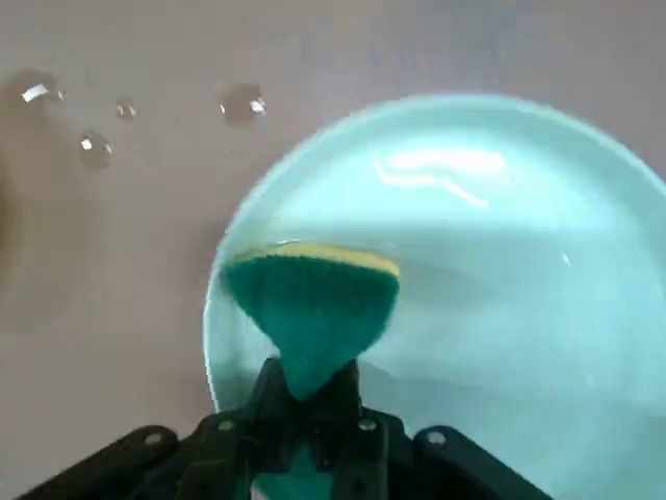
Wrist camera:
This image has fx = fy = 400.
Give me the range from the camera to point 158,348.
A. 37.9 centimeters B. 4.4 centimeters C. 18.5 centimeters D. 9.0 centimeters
C
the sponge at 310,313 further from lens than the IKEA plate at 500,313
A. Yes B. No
B
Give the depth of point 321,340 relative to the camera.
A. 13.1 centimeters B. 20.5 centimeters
A
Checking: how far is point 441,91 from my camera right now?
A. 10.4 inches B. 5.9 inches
B
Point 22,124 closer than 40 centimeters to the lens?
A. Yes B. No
A
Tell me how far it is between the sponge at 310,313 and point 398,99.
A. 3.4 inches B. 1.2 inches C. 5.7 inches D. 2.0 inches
A
